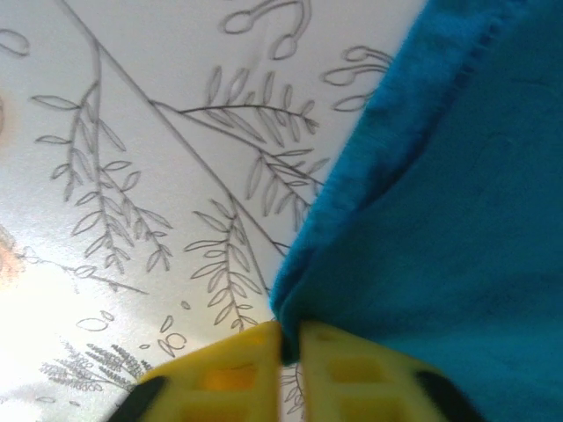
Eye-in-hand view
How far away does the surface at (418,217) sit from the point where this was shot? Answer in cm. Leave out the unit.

7.5

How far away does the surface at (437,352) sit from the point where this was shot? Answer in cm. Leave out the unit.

9.5

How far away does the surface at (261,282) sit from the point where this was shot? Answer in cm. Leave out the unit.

8.6

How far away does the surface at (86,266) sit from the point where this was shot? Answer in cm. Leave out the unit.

8.6

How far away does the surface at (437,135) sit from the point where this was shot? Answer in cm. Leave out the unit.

6.8

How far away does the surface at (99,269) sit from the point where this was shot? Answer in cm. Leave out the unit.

8.6

